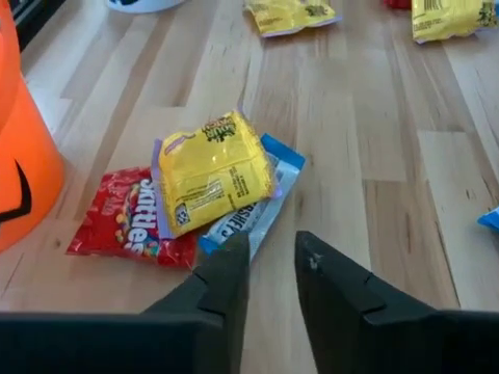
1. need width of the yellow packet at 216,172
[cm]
7.2 centimetres
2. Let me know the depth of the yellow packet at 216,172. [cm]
20.4 centimetres
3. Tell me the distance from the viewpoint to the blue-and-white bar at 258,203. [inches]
7.6 inches
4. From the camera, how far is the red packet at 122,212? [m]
0.203 metres
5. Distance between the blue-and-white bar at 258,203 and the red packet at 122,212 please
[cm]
8.3 centimetres
